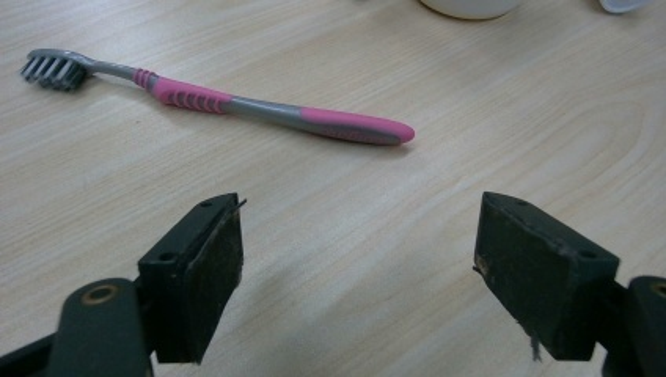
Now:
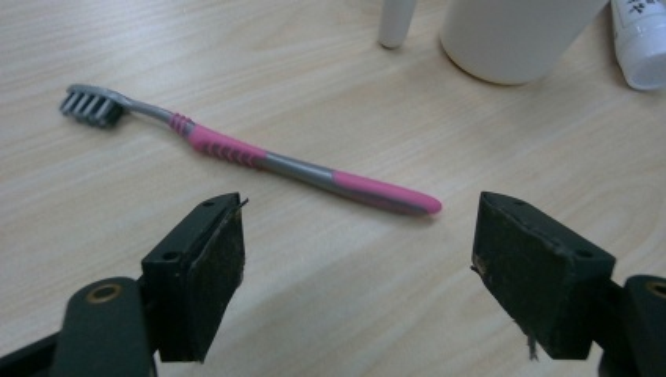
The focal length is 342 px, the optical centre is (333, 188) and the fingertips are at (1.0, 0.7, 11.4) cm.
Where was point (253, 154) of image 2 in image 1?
[218, 99]
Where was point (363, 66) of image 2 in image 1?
[331, 15]
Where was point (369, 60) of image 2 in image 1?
[337, 9]
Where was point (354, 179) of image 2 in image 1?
[322, 113]
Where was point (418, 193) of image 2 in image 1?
[390, 121]
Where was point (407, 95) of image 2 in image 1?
[376, 37]
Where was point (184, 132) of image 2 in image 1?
[148, 85]
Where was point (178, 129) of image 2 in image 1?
[142, 83]
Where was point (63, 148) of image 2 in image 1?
[29, 113]
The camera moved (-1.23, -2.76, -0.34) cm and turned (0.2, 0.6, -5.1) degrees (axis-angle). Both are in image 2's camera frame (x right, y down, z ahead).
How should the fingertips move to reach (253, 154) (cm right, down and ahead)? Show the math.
Match in image 1: (218, 99)
Lens distortion: small
With the camera's turn undone = (218, 99) rotated by (-0.2, -0.6, 5.1) degrees = (222, 90)
Parallax in y = 90 - 154 = -64 px
Pixels from centre = 90 - 188 = -98 px
Depth = (focal length · move down - pixels from centre · move ahead) / parallax = (342 · (-2.76) - (-98) · (-0.34)) / (-64) = (-943.92 - 33.32) / (-64) = -977.24 / (-64) = 15.3 cm
Right of the camera = (x - centre x) · depth / focal length = (253 - 333) · 15.3 / 342 = -3.6 cm
Down from the camera = (y - centre y) · depth / focal length = (154 - 188) · 15.3 / 342 = -1.5 cm
Offset = (right, down, depth) - fingertips = (-3.6, -1.5, 15.3) - (1.0, 0.7, 11.4) = (-4.6, -2.2, 3.9) cm
Between the fingers? no
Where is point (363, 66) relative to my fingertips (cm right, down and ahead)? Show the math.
Match in image 1: (331, 15)
Lens distortion: small
With the camera's turn undone = (331, 15) rotated by (-0.2, -0.6, 5.1) degrees = (343, 17)
Parallax in y = 17 - 66 = -49 px
Pixels from centre = 17 - 188 = -171 px
Depth = (focal length · move down - pixels from centre · move ahead) / parallax = (342 · (-2.76) - (-171) · (-0.34)) / (-49) = (-943.92 - 58.14) / (-49) = -1002.06 / (-49) = 20.5 cm
Right of the camera = (x - centre x) · depth / focal length = (363 - 333) · 20.5 / 342 = 1.8 cm
Down from the camera = (y - centre y) · depth / focal length = (66 - 188) · 20.5 / 342 = -7.3 cm
Offset = (right, down, depth) - fingertips = (1.8, -7.3, 20.5) - (1.0, 0.7, 11.4) = (0.8, -8.0, 9.1) cm
Between the fingers? no
